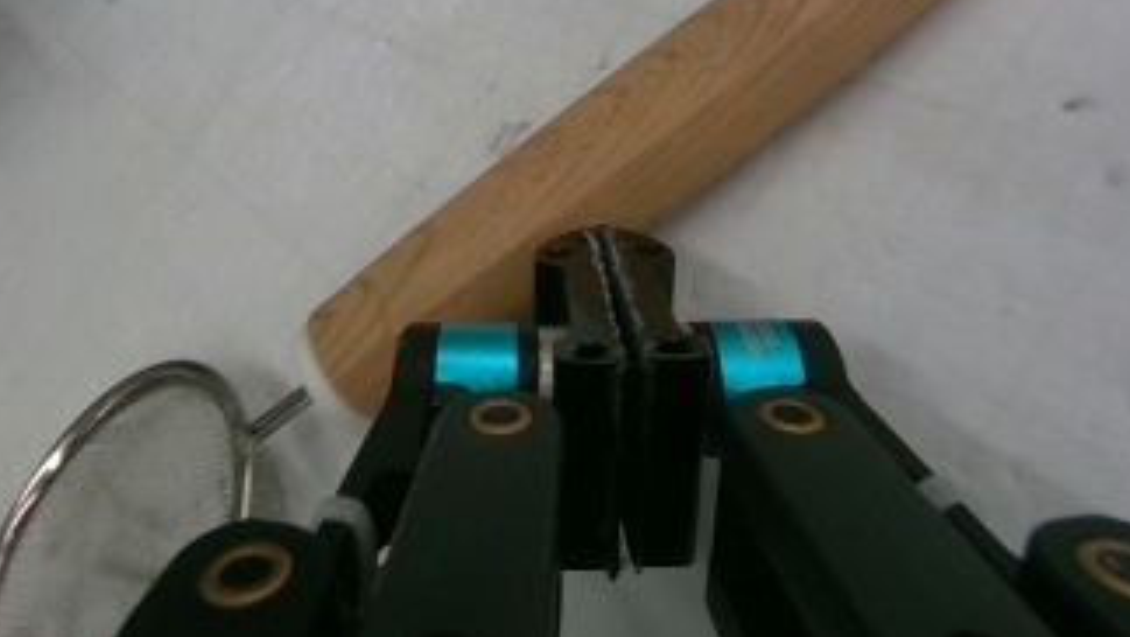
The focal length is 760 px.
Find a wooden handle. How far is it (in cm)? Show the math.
Location: (701, 99)
Edges: (641, 57), (725, 169)
Size in pixels = √((725 − 641)² + (169 − 57)²) = 140 px
Physical size ≈ 2.0 cm
Depth = focal length × physical size / size in pixels = 760 × 2.0 / 140 = 10.9 cm
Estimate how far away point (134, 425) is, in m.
0.160
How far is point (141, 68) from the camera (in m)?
0.224
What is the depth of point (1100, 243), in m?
0.085
